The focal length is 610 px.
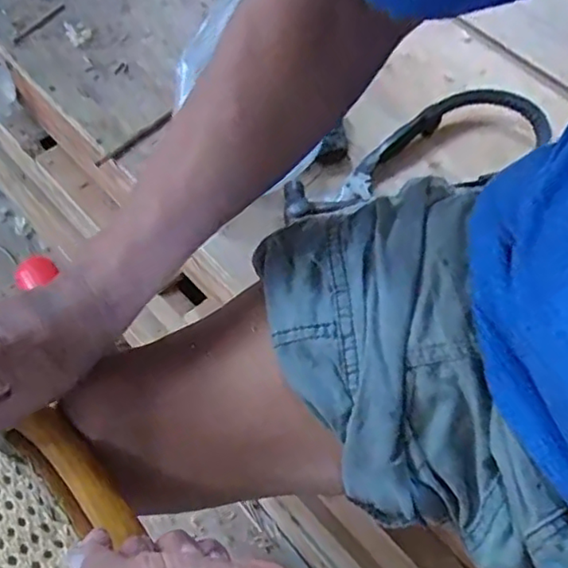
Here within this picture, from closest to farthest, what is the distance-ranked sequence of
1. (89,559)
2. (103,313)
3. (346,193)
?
(89,559) → (103,313) → (346,193)

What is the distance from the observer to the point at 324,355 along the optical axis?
346 millimetres

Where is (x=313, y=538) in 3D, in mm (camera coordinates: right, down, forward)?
(27, 235, 544)

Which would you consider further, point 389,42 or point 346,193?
point 346,193

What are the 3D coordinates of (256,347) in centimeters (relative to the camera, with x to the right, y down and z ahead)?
(-1.7, 3.8, 36.3)

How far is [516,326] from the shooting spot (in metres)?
0.31

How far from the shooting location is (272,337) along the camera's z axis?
14.07 inches

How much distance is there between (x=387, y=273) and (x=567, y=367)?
0.11m

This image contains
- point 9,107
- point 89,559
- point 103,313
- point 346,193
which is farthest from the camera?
point 9,107

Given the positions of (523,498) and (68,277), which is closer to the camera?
(523,498)

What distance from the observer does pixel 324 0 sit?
12.61 inches

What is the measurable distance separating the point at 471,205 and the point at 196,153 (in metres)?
0.17

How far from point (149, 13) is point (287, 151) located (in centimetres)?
37.5

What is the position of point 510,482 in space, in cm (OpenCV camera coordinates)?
(11.2, 10.1, 31.4)

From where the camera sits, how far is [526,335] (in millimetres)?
302

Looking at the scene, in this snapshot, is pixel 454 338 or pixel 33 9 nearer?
pixel 454 338

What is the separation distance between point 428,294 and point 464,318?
2.3 cm

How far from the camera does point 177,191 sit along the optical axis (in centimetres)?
33.9

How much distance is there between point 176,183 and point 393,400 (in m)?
0.17

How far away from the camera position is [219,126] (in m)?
0.34

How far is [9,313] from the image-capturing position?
322 mm

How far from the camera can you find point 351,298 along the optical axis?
35.6 centimetres

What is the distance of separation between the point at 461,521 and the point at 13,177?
0.61 metres
